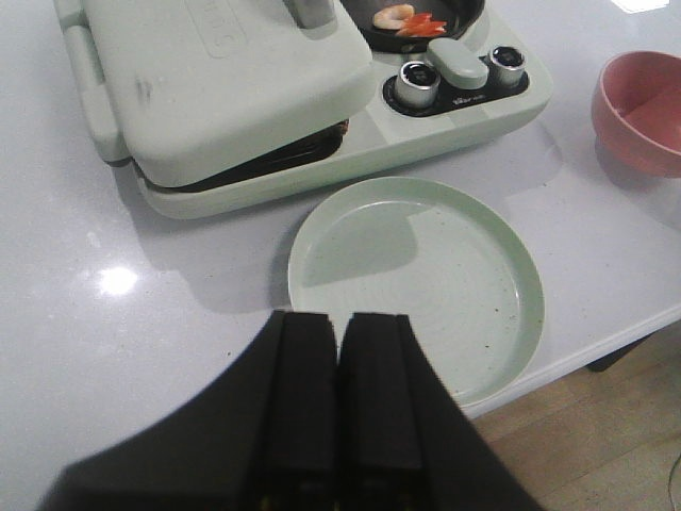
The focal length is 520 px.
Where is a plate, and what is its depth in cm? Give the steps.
Position in the image: (394, 245)
Endpoints: (309, 216), (539, 341)
Apparent span = √((539 - 309)² + (341 - 216)²) = 262 px
Actual span ≈ 18.6 cm
Distance from the camera = focal length · actual span / apparent span = 520 · 18.6 / 262 = 36.9 cm
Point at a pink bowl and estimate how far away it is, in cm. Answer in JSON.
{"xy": [636, 96], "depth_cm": 50.7}
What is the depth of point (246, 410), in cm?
7.8
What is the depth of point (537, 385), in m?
0.362
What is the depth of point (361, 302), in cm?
37.6
